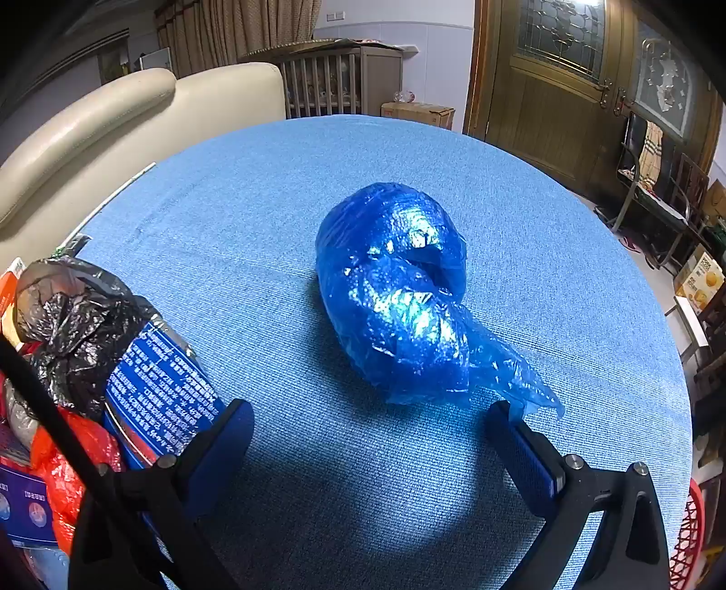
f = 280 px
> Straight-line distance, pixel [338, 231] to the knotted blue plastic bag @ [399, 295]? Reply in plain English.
The Euclidean distance from pixel [338, 231] to the knotted blue plastic bag @ [399, 295] measures 35 mm.
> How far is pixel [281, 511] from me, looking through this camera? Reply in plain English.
Looking through the camera, pixel [281, 511] is about 82 mm away.
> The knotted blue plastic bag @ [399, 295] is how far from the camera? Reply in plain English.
The distance between the lens and the knotted blue plastic bag @ [399, 295] is 83 mm.
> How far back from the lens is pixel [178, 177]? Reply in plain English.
The z-distance from the camera to pixel [178, 177] is 282 mm.
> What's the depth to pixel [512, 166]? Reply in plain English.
Relative to the camera, pixel [512, 166] sits at a depth of 279 mm.
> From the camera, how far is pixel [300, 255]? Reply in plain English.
The distance between the camera and pixel [300, 255] comes out to 164 mm.
